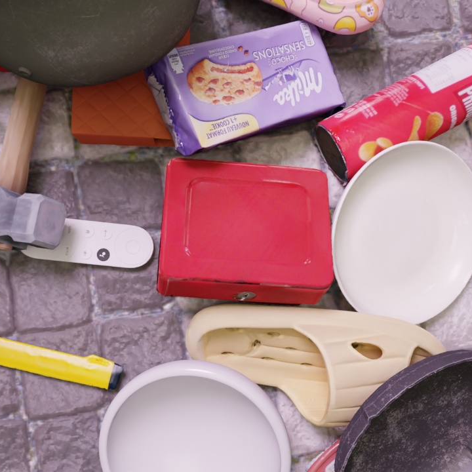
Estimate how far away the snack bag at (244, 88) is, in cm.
57.5
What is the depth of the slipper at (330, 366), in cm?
56.4
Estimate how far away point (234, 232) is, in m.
0.503
